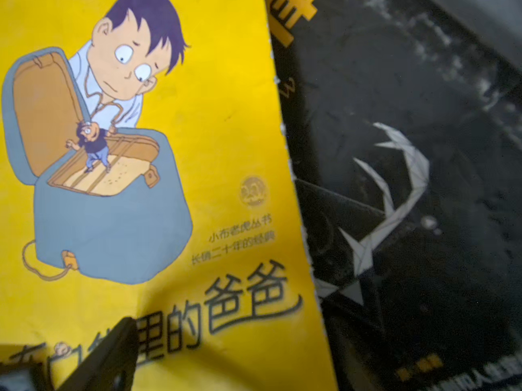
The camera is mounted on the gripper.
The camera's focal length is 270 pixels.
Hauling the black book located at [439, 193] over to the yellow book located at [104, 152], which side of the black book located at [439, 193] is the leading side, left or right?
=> Left.
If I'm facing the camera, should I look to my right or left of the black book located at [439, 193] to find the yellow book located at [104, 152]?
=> Right.
